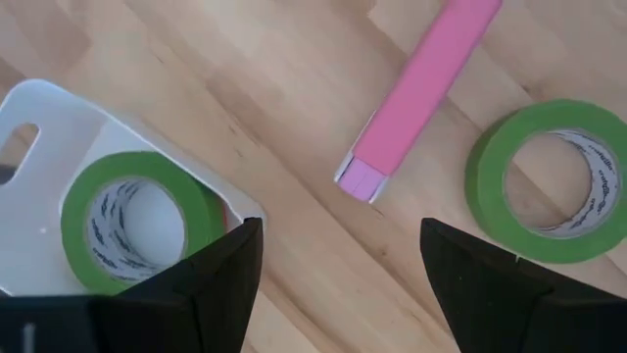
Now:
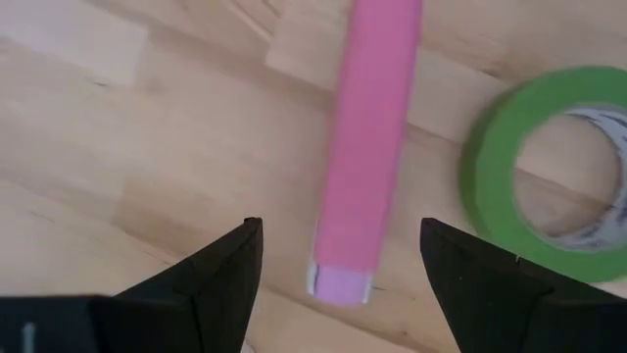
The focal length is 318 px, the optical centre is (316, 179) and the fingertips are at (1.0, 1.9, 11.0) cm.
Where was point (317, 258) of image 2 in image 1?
[356, 153]
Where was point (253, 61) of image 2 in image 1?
[359, 10]
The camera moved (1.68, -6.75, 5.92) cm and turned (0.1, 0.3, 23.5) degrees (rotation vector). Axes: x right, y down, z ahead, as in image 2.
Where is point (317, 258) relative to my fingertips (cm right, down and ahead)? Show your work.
Match in image 1: (356, 153)
Lens distortion: small
Corrected for the turn = (356, 153) rotated by (-0.1, -0.3, -23.5) degrees = (341, 140)
Shift in y = 140 - 258 = -118 px
Pixels from centre = 140 - 179 = -39 px
Depth = (focal length * move down - pixels from centre * move ahead) / shift = (318 * (-6.75) - (-39) * 5.92) / (-118) = (-2146.5 - (-230.88)) / (-118) = -1915.62 / (-118) = 16.2 cm
Right of the camera = (x - centre x) * depth / focal length = (317 - 316) * 16.2 / 318 = 0.1 cm
Down from the camera = (y - centre y) * depth / focal length = (258 - 179) * 16.2 / 318 = 4.0 cm
From the fingertips = (right, down, depth) - fingertips = (0.1, 4.0, 16.2) - (1.0, 1.9, 11.0) = (-0.9, 2.1, 5.2) cm
Would the fingertips close on that exact spot? no
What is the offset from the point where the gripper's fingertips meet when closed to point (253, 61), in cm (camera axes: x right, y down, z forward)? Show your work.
Match in image 1: (359, 10)
Lens distortion: small
Corrected for the turn = (359, 10) rotated by (-0.1, -0.3, -23.5) degrees = (287, 8)
Shift in y = 8 - 61 = -53 px
Pixels from centre = 8 - 179 = -171 px
Depth = (focal length * move down - pixels from centre * move ahead) / shift = (318 * (-6.75) - (-171) * 5.92) / (-53) = (-2146.5 - (-1012.32)) / (-53) = -1134.18 / (-53) = 21.4 cm
Right of the camera = (x - centre x) * depth / focal length = (253 - 316) * 21.4 / 318 = -4.2 cm
Down from the camera = (y - centre y) * depth / focal length = (61 - 179) * 21.4 / 318 = -7.9 cm
From the fingertips = (right, down, depth) - fingertips = (-4.2, -7.9, 21.4) - (1.0, 1.9, 11.0) = (-5.2, -9.8, 10.4) cm
Would the fingertips close on that exact spot? no
